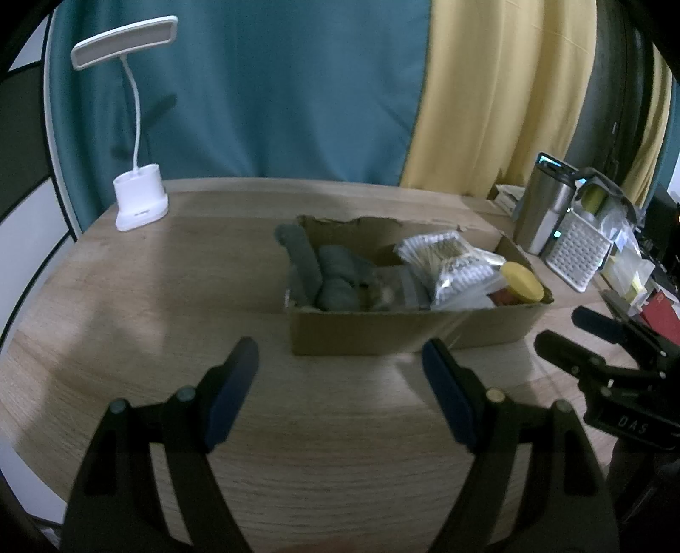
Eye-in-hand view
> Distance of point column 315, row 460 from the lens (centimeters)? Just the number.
15.1
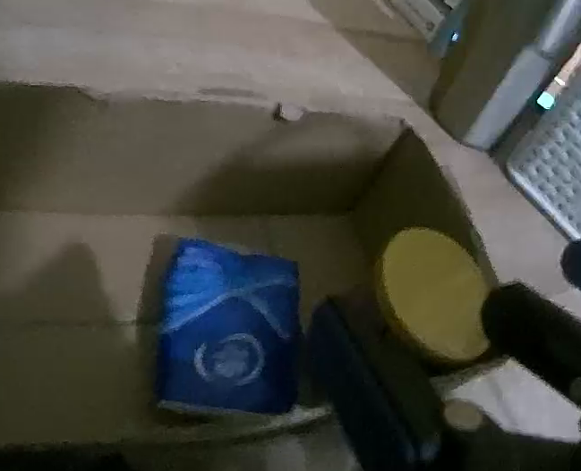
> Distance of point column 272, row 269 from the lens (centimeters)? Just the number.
23.4
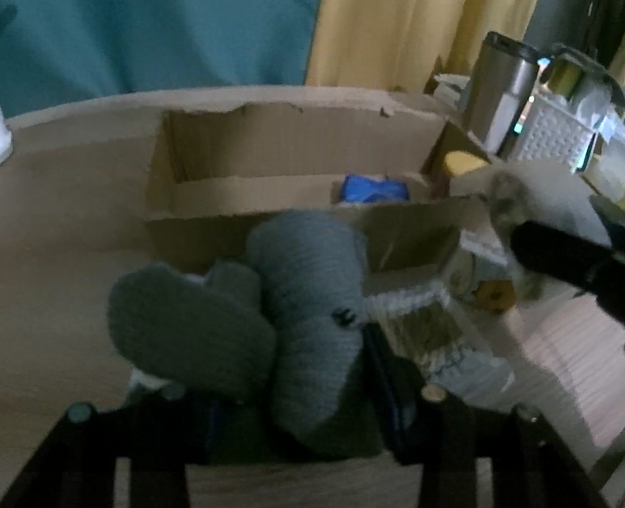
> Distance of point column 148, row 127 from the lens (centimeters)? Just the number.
33.4
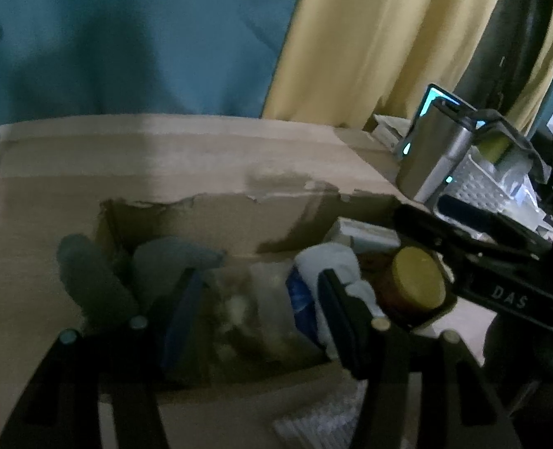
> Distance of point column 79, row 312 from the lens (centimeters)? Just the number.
14.4
